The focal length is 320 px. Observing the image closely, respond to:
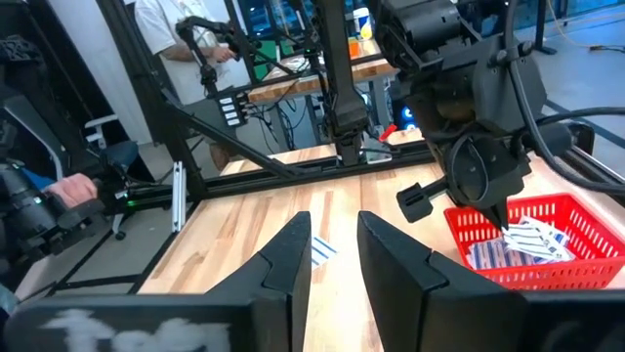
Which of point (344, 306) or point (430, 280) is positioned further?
point (344, 306)

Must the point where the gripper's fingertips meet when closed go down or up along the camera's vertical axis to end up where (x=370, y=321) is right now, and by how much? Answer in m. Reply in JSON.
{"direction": "down", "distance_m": 0.154}

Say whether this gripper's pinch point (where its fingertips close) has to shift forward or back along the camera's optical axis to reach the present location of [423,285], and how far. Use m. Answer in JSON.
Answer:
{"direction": "back", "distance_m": 0.048}

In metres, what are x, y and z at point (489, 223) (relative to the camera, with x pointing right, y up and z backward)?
(0.238, -0.066, -0.417)

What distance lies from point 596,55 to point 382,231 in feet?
15.21

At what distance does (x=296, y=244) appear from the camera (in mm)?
79

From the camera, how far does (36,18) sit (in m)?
2.65

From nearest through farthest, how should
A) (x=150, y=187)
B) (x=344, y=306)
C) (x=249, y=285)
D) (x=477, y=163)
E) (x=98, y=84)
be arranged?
(x=249, y=285)
(x=477, y=163)
(x=344, y=306)
(x=150, y=187)
(x=98, y=84)

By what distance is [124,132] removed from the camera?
297.9 centimetres

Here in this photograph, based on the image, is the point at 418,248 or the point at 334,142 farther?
the point at 334,142

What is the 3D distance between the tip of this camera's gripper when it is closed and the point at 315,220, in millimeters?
469

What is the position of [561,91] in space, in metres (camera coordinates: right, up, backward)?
(2.252, 0.733, -2.815)

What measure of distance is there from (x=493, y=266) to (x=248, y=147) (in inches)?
19.47

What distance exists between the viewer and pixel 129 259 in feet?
7.18

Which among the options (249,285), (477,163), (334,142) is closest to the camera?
(249,285)

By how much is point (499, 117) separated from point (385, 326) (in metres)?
0.23

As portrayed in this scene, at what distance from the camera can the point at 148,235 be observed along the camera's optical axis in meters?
2.42

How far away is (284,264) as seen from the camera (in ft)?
0.23

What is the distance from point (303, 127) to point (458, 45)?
185.2 centimetres

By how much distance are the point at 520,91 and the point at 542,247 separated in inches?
8.53

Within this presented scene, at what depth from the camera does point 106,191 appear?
783 mm

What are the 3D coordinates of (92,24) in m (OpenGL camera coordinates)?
(-2.030, 1.388, -2.947)

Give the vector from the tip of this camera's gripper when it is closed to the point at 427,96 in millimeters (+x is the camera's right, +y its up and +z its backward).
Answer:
(108, 96, -210)

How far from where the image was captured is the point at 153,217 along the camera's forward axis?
2.65m

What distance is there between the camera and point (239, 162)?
2.959 feet

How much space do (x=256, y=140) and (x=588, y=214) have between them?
184.1 centimetres

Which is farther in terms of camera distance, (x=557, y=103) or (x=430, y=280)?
(x=557, y=103)
